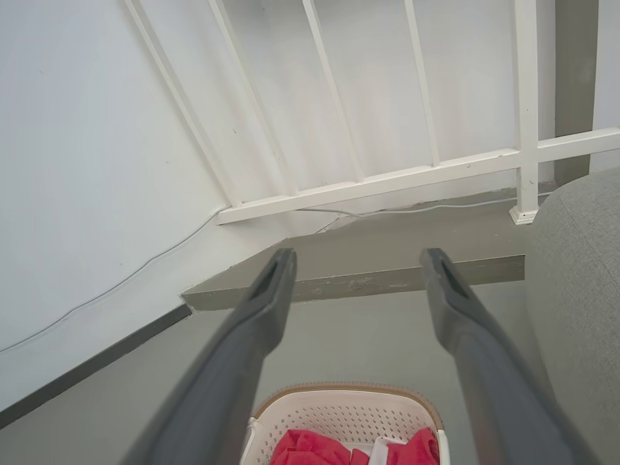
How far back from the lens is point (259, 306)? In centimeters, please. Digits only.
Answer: 8.4
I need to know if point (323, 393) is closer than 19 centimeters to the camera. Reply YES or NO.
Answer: NO.
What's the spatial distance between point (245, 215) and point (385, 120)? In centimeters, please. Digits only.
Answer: 50.4
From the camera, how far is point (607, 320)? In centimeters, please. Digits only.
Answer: 23.7
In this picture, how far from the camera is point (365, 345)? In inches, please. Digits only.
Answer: 26.6
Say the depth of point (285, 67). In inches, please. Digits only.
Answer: 36.2
